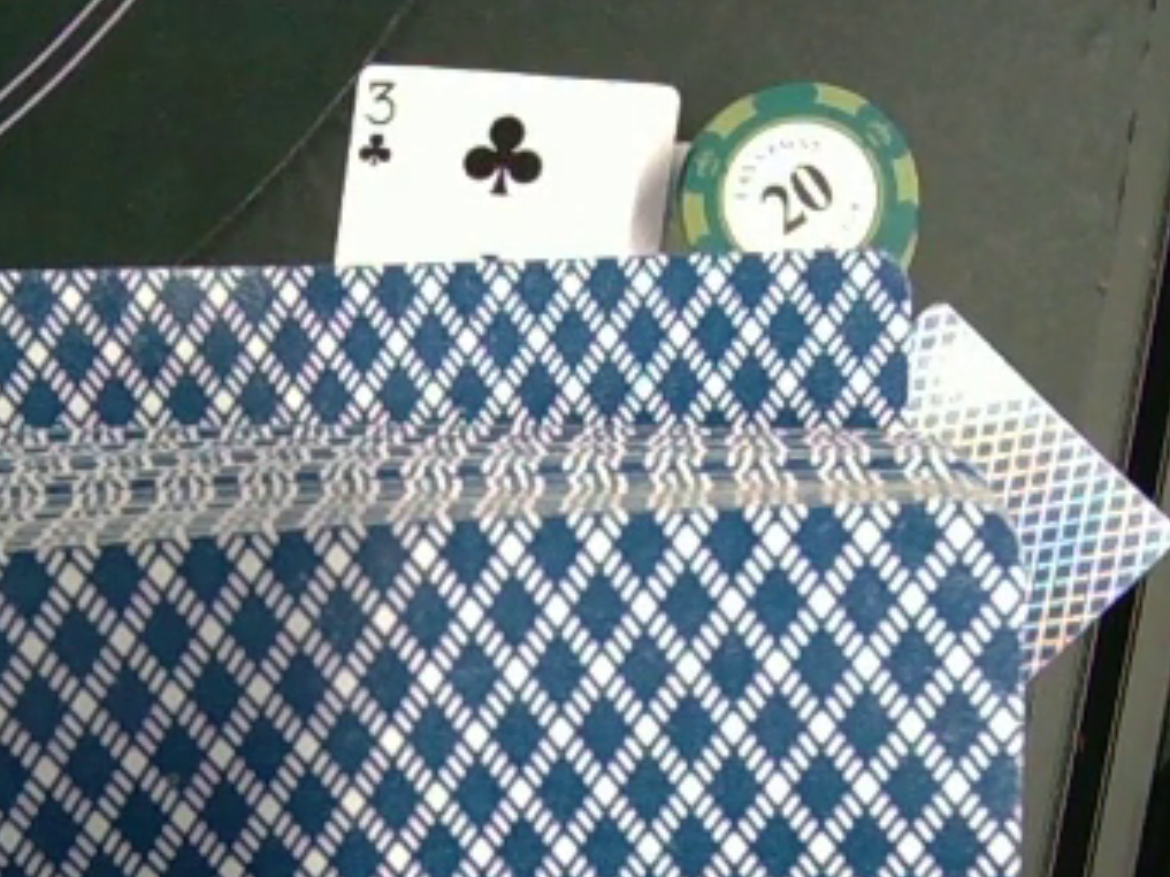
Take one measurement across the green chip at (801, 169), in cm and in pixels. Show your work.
Real span ≈ 3.9 cm
Endpoints: (683, 162), (917, 177)
Span in the image = sqrt((917 - 683)^2 + (177 - 162)^2) = 234 px
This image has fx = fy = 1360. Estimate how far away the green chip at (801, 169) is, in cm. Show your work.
Distance from the camera = focal length * real span / span in the image = 1360 * 3.9 / 234 = 22.7 cm
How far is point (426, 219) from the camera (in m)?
0.262
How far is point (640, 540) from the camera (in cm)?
6.4
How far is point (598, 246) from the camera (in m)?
0.257
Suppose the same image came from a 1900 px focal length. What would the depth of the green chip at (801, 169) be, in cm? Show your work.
Distance from the camera = focal length * real span / span in the image = 1900 * 3.9 / 234 = 31.7 cm
